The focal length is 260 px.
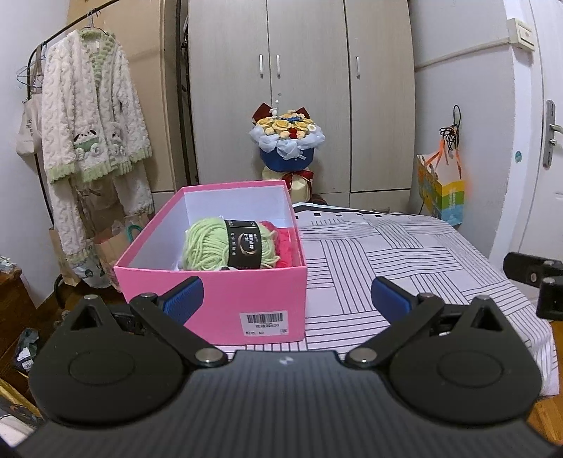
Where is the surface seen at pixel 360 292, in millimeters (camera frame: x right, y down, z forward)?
(113, 112, 367)

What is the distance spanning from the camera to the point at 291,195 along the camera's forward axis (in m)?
0.99

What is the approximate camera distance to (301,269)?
238mm

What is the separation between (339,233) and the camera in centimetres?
53.7

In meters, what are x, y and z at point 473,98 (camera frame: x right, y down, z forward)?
(0.675, -0.421, 0.682)

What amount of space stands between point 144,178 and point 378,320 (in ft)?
4.19

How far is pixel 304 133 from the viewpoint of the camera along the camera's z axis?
0.88m

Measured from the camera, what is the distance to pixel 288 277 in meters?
0.24

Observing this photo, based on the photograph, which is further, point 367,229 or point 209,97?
point 209,97

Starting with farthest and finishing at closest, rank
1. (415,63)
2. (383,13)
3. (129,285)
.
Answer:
1. (415,63)
2. (383,13)
3. (129,285)

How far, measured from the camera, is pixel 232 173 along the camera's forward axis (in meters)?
1.16

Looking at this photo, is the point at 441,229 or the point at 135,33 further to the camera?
the point at 135,33

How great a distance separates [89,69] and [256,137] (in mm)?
765

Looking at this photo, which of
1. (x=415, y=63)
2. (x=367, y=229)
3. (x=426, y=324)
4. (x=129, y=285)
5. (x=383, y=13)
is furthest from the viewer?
(x=415, y=63)

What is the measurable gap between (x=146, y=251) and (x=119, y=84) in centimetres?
102.0

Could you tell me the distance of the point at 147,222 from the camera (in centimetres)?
121.0

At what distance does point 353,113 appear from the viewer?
3.606 ft

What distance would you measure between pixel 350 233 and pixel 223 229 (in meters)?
0.31

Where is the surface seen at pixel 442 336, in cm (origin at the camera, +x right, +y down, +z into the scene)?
(4.6, 3.4, 6.0)

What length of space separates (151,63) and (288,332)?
4.337 ft

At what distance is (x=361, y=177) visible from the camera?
122.2cm

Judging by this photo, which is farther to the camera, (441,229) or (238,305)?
(441,229)

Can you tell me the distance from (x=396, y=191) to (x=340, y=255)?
3.162 feet
